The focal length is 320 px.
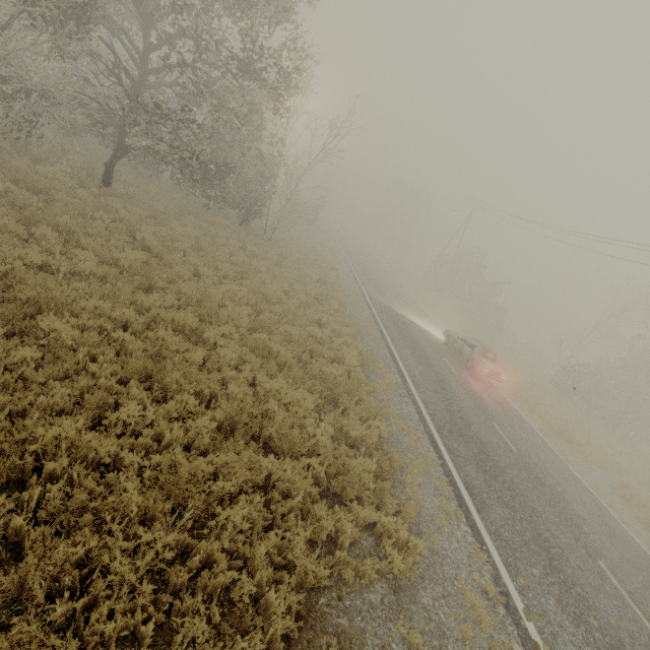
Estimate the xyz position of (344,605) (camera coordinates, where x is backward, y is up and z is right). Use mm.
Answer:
(-4531, -3915, 276)

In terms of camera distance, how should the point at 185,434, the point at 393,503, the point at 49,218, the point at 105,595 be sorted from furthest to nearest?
the point at 49,218 > the point at 393,503 > the point at 185,434 > the point at 105,595

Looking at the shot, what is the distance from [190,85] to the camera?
460 inches

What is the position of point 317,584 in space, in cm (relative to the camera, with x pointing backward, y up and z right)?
(-433, -346, -10)

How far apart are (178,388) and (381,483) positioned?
436 centimetres

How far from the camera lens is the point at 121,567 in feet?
10.7

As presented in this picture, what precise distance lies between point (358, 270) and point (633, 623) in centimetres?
2476

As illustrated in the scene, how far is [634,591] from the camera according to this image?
754cm

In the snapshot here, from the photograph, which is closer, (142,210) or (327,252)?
(142,210)

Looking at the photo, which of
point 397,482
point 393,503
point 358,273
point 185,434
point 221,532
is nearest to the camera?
point 221,532

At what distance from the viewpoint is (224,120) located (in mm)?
12141

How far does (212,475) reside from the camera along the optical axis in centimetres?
534

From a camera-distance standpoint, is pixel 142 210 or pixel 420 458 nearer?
pixel 420 458

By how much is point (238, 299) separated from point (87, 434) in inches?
282

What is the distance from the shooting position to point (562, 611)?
19.7 ft

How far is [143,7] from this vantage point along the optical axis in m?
12.1

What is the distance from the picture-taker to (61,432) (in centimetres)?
419

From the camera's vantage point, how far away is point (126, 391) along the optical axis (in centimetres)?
586

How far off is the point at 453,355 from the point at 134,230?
16.5m

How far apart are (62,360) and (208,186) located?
12.2 meters

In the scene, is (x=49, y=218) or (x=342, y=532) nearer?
(x=342, y=532)

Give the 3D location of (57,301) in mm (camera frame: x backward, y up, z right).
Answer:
(-6453, 474, -5314)

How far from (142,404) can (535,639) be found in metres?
7.63
